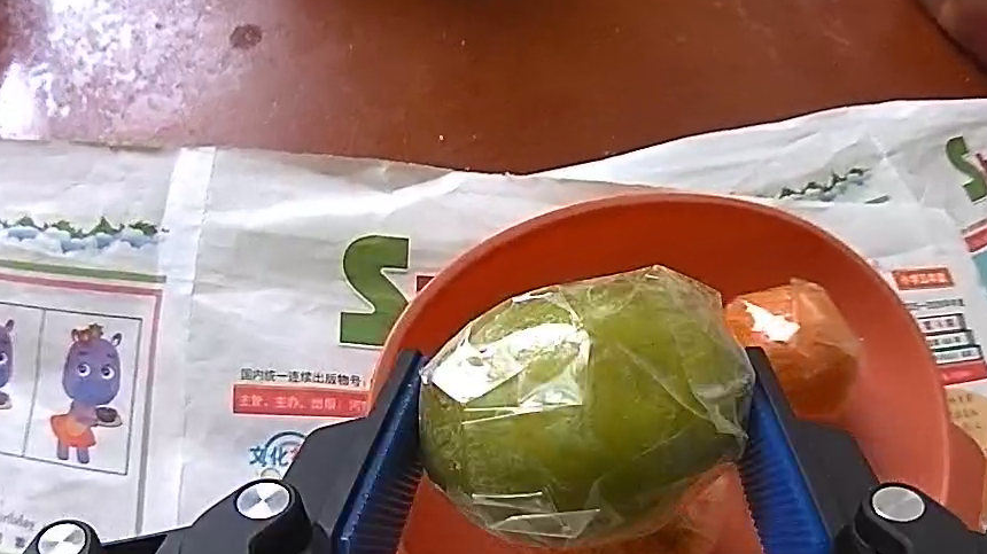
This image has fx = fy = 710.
orange bowl pixel: (906, 384)
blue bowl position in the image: no blue bowl in view
plastic-wrapped green fruit pixel: (584, 390)
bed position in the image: no bed in this image
